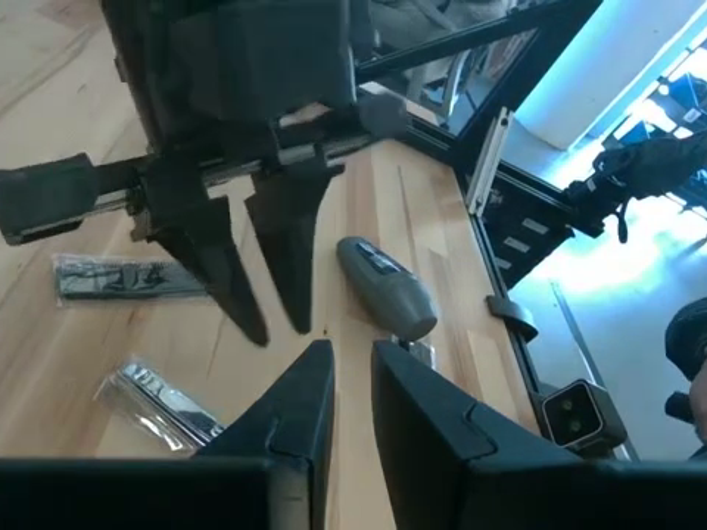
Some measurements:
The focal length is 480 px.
how much further is the surface at column 656, row 25 than the surface at column 176, row 243 from the cam
(A) 331.7 centimetres (B) 597.4 centimetres

A

The surface at column 455, row 498 from the surface at column 156, row 117, distance?
(A) 5.6 centimetres (B) 16.8 centimetres (C) 9.7 centimetres (D) 3.2 centimetres

B

What depth does the camera see the surface at column 455, row 498 at?
(A) 6.1 centimetres (B) 1.5 centimetres (C) 3.0 centimetres (D) 12.4 centimetres

A

Is distance camera to the surface at column 178, row 228 smaller than 7 centimetres?
(A) Yes (B) No

B

Estimate the distance between the camera and the surface at column 75, row 309.
(A) 9.6 centimetres (B) 44.6 centimetres (C) 26.7 centimetres (D) 16.0 centimetres

C

The surface at column 114, row 80 and the surface at column 156, row 117: which one is nearer to the camera?
(A) the surface at column 114, row 80 (B) the surface at column 156, row 117

B

Calculate the distance from the surface at column 114, row 80 to the surface at column 176, row 243.
(A) 24.1 centimetres (B) 34.8 centimetres

B

